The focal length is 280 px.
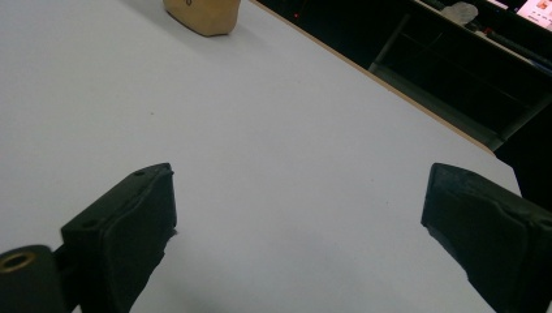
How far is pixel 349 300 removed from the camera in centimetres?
14.9

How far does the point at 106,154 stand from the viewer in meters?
0.16

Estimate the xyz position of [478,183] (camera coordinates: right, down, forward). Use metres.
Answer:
(0.055, 0.007, 0.075)

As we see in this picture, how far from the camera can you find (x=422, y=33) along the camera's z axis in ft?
4.99

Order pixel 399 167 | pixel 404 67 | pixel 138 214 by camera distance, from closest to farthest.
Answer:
1. pixel 138 214
2. pixel 399 167
3. pixel 404 67

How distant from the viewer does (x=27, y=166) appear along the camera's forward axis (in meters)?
0.14

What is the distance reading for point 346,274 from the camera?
0.527ft

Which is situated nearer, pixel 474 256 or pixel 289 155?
pixel 474 256

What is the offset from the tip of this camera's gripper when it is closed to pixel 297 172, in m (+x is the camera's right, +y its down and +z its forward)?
(0.007, 0.006, 0.096)

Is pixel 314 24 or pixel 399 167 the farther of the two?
pixel 314 24

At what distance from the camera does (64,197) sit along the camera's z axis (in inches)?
5.17

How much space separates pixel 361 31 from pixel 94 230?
5.929 ft

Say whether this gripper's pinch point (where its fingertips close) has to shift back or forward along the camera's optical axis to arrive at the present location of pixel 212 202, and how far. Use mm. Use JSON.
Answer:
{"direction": "forward", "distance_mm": 49}

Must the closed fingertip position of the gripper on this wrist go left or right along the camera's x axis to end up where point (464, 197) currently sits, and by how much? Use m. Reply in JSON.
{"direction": "right", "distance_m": 0.041}

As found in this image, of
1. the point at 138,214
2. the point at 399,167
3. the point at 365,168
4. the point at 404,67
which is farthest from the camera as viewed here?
the point at 404,67

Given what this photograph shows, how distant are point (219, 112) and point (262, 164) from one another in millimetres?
59

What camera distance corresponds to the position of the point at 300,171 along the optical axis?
0.690ft

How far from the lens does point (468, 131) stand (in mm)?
1566

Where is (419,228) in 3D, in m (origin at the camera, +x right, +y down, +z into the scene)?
(0.110, 0.055, 0.215)

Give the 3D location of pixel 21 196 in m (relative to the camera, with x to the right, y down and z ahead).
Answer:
(-0.113, 0.018, 0.125)

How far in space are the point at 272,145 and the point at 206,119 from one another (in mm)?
54

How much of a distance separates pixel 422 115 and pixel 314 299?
356 millimetres

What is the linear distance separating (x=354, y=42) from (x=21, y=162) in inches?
69.73

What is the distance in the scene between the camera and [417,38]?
154.2 cm

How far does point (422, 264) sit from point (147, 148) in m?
0.19

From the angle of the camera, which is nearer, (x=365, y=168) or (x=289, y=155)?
(x=289, y=155)

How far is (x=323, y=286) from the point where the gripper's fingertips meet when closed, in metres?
0.07
